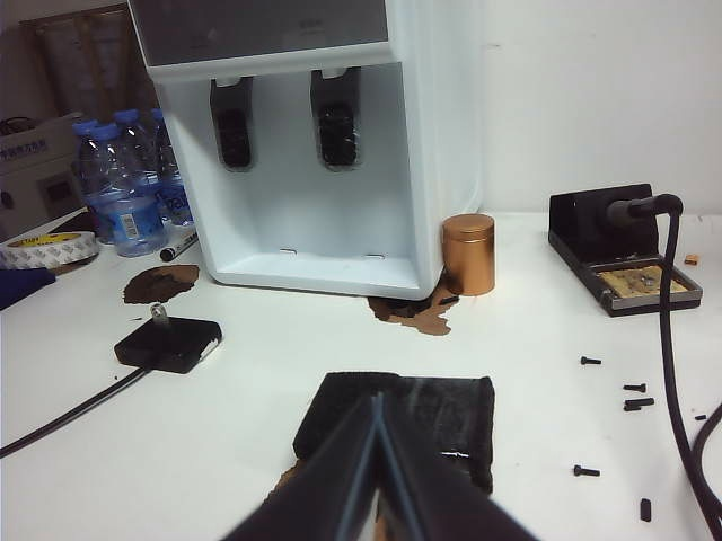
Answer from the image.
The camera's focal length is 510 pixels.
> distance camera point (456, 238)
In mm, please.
454 millimeters
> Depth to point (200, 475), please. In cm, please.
31.8 centimeters
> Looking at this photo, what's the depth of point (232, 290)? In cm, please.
53.4 centimeters
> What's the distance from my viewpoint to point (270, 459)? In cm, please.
32.2 centimeters
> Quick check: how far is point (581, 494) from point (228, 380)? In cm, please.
25.6 centimeters
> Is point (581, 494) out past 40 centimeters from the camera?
no
